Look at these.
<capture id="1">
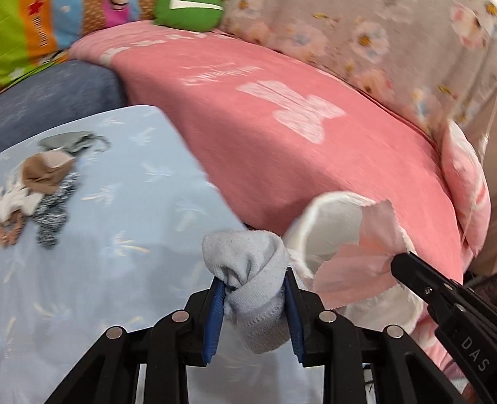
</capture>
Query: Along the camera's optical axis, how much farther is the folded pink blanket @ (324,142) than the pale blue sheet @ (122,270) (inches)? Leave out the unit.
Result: 8.0
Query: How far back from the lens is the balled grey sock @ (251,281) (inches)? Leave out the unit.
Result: 3.8
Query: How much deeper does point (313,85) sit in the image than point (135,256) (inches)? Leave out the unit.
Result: 16.1
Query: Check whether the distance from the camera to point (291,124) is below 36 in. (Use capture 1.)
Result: Yep
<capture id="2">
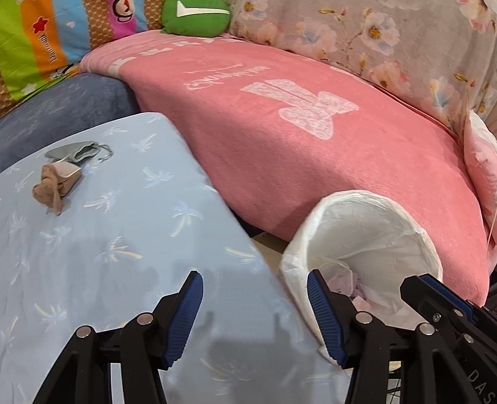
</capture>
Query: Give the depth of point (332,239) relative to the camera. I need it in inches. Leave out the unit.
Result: 14.8
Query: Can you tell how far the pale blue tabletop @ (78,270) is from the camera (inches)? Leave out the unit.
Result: 7.7
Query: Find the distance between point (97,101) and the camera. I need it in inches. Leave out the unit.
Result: 20.1
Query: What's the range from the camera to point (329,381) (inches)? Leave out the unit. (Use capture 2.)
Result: 6.4
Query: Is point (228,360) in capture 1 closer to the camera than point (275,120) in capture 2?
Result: Yep
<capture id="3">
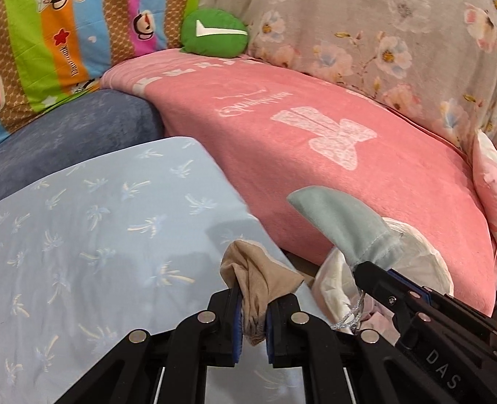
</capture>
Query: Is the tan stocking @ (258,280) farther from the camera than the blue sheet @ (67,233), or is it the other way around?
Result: blue sheet
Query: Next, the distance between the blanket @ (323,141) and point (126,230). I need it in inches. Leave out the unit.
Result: 15.8
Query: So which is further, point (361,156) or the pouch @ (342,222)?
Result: point (361,156)
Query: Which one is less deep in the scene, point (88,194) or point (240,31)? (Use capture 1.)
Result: point (88,194)
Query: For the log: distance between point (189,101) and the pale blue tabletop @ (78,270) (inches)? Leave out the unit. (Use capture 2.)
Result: 14.9
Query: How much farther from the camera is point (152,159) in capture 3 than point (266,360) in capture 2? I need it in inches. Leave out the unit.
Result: 8.9
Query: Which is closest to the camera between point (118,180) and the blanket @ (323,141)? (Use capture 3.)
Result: point (118,180)
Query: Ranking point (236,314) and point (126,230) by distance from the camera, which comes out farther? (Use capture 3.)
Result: point (126,230)
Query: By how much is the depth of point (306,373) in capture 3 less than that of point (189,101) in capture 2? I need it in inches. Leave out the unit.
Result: 15.0
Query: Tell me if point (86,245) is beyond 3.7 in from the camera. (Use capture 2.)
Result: Yep
